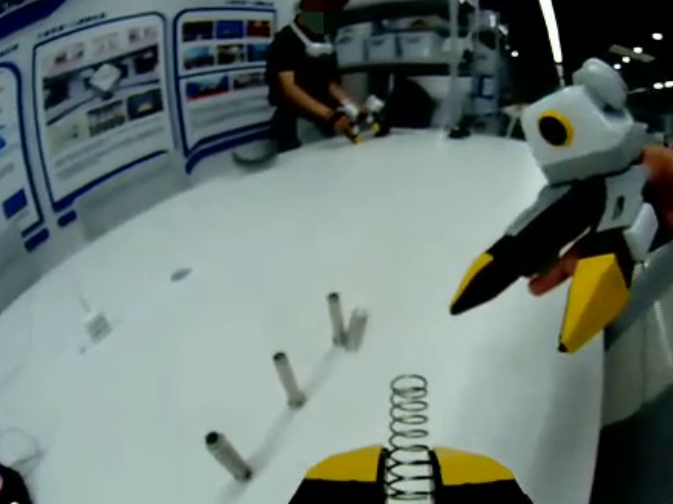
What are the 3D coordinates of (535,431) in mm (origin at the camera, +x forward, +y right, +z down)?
(193, 155, 141)

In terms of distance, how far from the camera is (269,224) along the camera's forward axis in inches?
24.95

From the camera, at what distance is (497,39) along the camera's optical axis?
2.517m

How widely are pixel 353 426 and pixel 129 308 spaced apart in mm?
405

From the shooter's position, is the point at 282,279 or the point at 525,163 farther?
the point at 525,163

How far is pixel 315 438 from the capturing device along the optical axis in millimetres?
229

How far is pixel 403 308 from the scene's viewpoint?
358 millimetres

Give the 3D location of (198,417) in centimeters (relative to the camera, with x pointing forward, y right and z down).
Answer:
(25.7, -13.7, 14.6)

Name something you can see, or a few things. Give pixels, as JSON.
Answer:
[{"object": "wall posters", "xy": [97, 81]}]

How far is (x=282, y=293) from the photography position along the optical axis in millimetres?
419

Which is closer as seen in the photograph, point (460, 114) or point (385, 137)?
point (385, 137)

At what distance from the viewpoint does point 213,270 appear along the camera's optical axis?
1.647ft

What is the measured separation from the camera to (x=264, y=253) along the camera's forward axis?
20.63 inches

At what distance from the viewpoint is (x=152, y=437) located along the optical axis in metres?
0.238

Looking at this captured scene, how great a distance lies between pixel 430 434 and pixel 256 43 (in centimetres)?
282.4

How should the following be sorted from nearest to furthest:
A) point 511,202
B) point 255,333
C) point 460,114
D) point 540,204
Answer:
1. point 540,204
2. point 255,333
3. point 511,202
4. point 460,114

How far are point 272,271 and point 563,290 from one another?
40.6cm

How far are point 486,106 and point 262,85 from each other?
2334 mm
